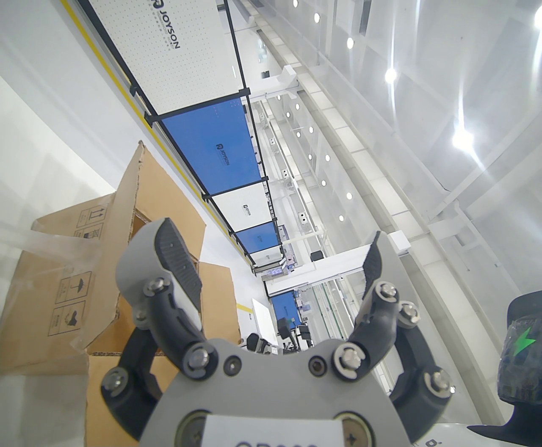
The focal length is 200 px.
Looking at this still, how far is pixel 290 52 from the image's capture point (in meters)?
6.873

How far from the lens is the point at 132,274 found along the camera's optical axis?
0.080 metres

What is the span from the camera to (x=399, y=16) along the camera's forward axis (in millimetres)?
3273

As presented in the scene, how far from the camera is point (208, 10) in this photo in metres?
1.567

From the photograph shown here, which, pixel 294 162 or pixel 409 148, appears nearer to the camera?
pixel 409 148

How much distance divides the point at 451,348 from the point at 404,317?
598.7cm

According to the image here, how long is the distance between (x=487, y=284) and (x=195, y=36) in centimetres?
569.6

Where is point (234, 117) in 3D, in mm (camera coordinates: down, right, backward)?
(-1277, -485, -2409)

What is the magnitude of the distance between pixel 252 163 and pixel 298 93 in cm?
549.6

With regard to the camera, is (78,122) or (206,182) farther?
(206,182)

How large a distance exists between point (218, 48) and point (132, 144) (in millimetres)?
1197

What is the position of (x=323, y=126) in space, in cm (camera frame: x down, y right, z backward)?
(-304.6, 153.9, -627.2)

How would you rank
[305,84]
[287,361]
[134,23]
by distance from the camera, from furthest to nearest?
[305,84] > [134,23] > [287,361]

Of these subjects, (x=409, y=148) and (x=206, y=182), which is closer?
(x=206, y=182)

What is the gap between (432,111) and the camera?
3491 millimetres

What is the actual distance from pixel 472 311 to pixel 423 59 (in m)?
4.802

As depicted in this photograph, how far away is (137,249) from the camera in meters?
0.086

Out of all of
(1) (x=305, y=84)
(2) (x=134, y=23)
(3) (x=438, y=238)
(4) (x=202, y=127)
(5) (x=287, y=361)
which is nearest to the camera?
(5) (x=287, y=361)

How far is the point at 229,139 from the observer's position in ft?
8.585

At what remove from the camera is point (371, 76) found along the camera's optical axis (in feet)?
14.691

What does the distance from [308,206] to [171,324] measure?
6.757 m

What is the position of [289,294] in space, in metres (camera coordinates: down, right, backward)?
(2.146, 0.470, -6.098)

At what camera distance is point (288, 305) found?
6016 millimetres
